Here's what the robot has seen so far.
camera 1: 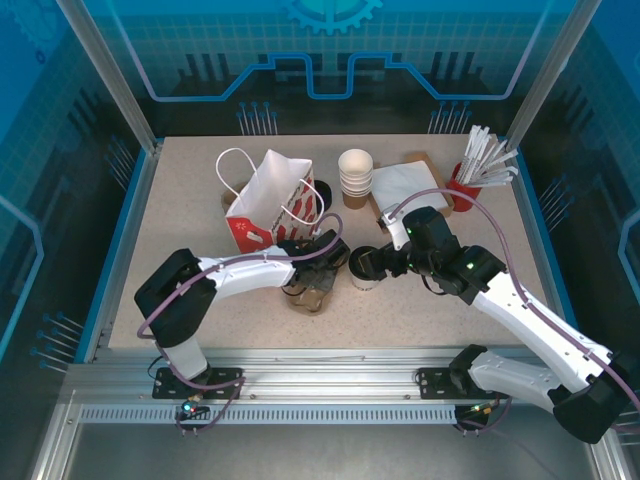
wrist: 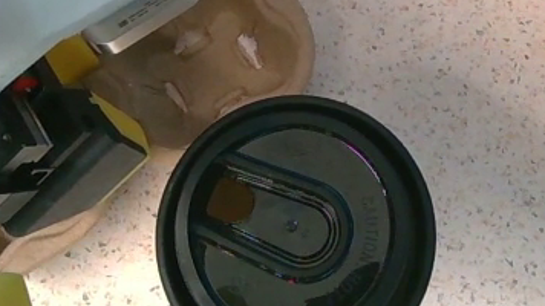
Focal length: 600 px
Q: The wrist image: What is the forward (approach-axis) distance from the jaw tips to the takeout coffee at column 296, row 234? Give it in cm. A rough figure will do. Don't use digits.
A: seven centimetres
